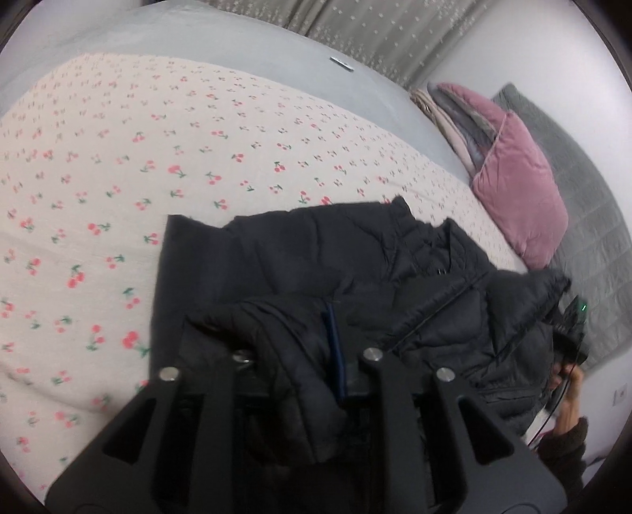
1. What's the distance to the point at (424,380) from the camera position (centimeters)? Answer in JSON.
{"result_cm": 7.1}
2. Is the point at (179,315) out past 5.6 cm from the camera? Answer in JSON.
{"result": true}
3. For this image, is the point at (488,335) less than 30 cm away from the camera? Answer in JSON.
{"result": true}
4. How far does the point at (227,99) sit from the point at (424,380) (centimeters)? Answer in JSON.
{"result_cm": 36.9}
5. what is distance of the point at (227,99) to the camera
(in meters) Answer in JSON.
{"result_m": 0.279}
